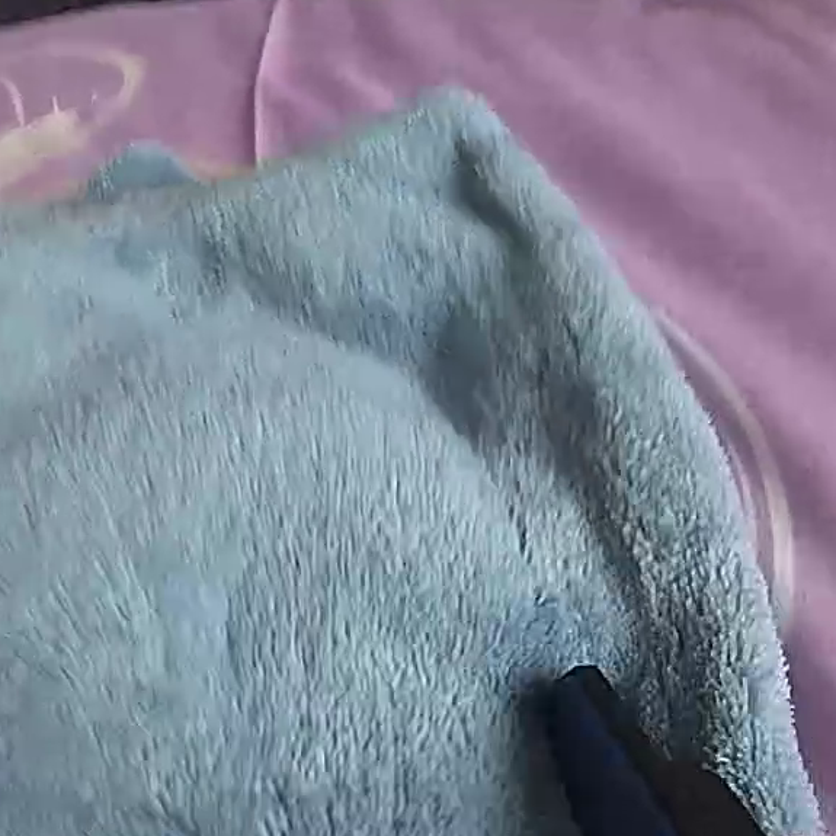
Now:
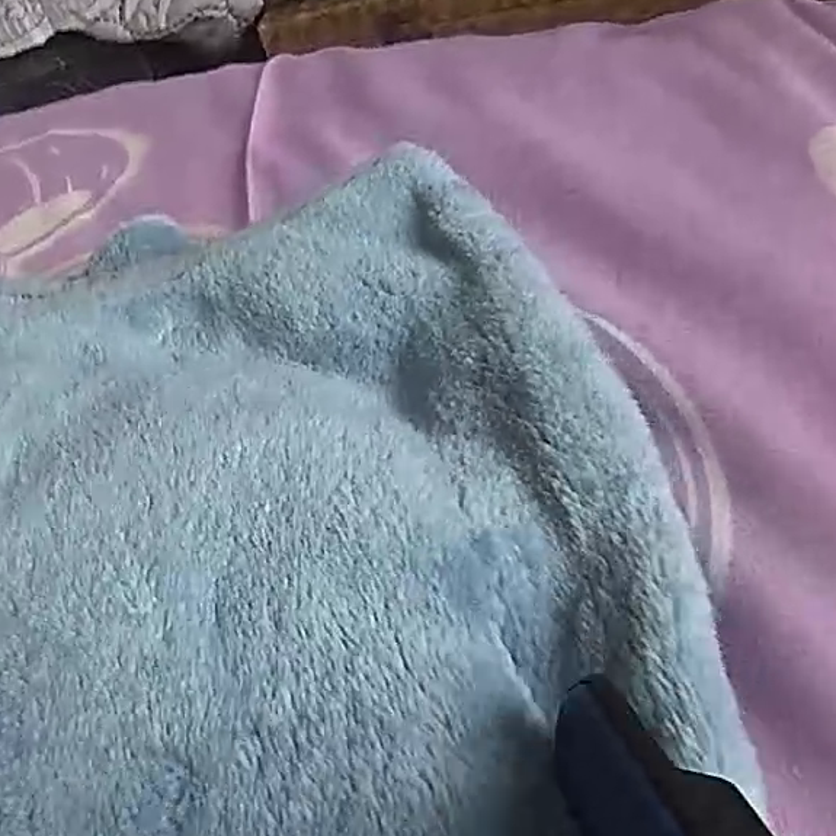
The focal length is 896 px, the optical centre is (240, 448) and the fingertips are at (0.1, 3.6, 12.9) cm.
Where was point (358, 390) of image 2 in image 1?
[391, 376]
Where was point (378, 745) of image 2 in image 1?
[431, 828]
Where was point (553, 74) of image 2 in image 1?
[591, 39]
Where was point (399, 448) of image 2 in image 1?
[446, 458]
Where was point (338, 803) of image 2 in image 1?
out of view
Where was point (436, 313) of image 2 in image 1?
[483, 291]
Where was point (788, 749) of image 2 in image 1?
out of view
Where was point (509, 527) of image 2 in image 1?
[573, 579]
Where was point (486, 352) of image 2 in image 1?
[546, 349]
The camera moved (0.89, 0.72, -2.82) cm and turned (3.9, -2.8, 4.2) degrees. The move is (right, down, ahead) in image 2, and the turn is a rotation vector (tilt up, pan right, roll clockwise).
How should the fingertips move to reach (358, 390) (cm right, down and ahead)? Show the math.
Same point in image 1: (391, 376)
Lens distortion: small
Corrected for the turn = (391, 376) rotated by (-3.9, 2.8, -4.2) degrees = (432, 424)
Parallax in x = 432 - 358 = 74 px
Pixels from centre = 432 - 240 = 192 px
Depth = (focal length * move right - pixels from centre * move ahead) / parallax = (896 * 0.89 - 192 * (-2.82)) / 74 = (797.44 - (-541.44)) / 74 = 1338.88 / 74 = 18.1 cm
Right of the camera = (x - centre x) * depth / focal length = (358 - 240) * 18.1 / 896 = 2.4 cm
Down from the camera = (y - centre y) * depth / focal length = (390 - 448) * 18.1 / 896 = -1.2 cm
Offset = (right, down, depth) - fingertips = (2.4, -1.2, 18.1) - (0.1, 3.6, 12.9) = (2.3, -4.8, 5.2) cm
Between the fingers? no
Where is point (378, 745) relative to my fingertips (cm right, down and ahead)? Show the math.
Same point in image 1: (431, 828)
Lens distortion: too large to triangulate
Depth ≈ 11.6 cm
Right of the camera ≈ 1.9 cm
Down from the camera ≈ 4.0 cm
Offset = (right, down, depth) - fingertips = (1.9, 4.0, 11.6) - (0.1, 3.6, 12.9) = (1.8, 0.4, -1.3) cm
Between the fingers? yes
